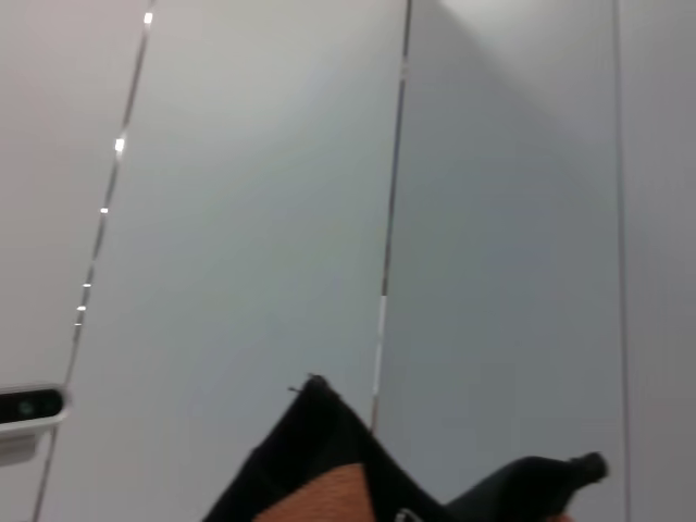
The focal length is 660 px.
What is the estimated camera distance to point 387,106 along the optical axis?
1.083 meters

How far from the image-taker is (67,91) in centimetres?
82.7

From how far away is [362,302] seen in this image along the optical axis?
38.95 inches

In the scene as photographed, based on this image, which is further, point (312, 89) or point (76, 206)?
point (312, 89)

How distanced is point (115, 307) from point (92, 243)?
0.083 m

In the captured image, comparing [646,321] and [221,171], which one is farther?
[221,171]

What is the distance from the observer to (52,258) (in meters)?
0.779

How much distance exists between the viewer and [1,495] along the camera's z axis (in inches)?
27.82

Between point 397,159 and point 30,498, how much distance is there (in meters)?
0.690

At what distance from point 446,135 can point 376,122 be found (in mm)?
141

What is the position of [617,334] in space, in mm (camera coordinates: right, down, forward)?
(266, 73, 676)

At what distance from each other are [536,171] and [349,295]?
1.075 feet

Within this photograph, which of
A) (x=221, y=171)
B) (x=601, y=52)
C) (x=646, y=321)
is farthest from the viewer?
(x=221, y=171)

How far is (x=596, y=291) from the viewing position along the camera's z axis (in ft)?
2.319

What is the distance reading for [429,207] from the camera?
38.41 inches

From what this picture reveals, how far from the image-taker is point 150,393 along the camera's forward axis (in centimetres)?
80.8

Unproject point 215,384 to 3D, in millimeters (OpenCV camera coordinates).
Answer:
(-180, 158, 853)

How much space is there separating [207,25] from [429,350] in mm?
560

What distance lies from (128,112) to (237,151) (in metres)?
0.152

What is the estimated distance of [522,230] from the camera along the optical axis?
0.813 m

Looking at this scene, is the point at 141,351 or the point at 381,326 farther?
the point at 381,326

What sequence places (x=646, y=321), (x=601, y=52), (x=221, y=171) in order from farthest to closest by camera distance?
(x=221, y=171) > (x=601, y=52) > (x=646, y=321)

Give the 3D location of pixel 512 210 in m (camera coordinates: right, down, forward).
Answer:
(0.199, -0.066, 0.834)
